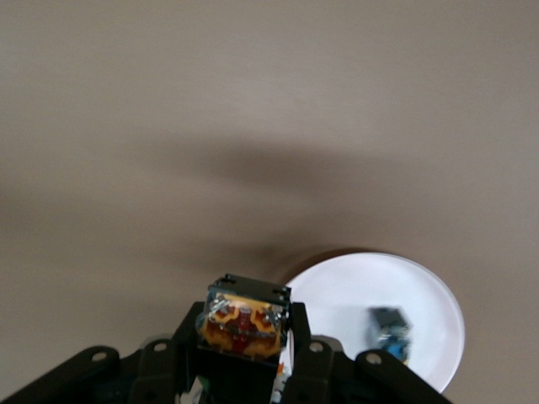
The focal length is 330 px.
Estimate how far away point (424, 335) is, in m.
0.312
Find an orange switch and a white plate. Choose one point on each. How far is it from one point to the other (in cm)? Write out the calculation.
Orange switch: at (242, 325), depth ≈ 12.9 cm
White plate: at (420, 295), depth ≈ 30.0 cm
Difference across the image ≈ 15.4 cm
Depth difference = 30.0 - 12.9 = 17.1 cm
Total distance = √(difference across the image² + depth difference²) = √(15.4² + 17.1²) = 23.0 cm
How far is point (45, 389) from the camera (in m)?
0.095
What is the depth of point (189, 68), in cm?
26.7
